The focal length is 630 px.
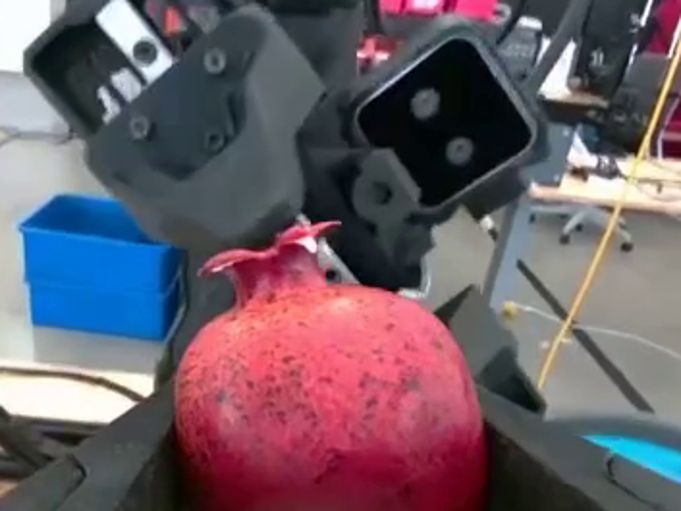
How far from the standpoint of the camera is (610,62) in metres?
4.802

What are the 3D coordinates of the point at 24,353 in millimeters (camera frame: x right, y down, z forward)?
(-1136, 351, 2076)

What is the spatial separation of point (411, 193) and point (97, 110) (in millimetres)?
95

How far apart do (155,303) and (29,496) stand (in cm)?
224.7

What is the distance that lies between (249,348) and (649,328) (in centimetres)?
335.4

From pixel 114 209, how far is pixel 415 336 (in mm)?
2473

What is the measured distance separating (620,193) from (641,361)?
1014 mm

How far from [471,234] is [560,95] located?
1.791m

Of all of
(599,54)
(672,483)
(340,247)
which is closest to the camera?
(672,483)

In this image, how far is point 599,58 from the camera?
15.739 feet

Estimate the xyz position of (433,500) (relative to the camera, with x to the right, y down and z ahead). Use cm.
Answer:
(1.1, 3.1, 7.8)

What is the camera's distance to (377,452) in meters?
0.074

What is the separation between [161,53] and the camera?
0.524ft

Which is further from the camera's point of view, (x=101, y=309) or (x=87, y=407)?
(x=101, y=309)

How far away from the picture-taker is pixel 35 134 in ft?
13.986

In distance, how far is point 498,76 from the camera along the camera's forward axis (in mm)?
193

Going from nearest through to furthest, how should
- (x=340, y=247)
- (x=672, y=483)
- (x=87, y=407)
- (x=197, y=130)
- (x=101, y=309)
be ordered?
(x=672, y=483) → (x=197, y=130) → (x=340, y=247) → (x=87, y=407) → (x=101, y=309)

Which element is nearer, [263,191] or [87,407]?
[263,191]

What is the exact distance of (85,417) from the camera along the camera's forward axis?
0.603 meters

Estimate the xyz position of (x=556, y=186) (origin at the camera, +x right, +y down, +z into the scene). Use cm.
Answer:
(69.0, -22.2, 215.3)

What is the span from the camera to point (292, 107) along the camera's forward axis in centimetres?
14.8

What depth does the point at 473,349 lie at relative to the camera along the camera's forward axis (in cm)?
17.1

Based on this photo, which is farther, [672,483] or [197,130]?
[197,130]
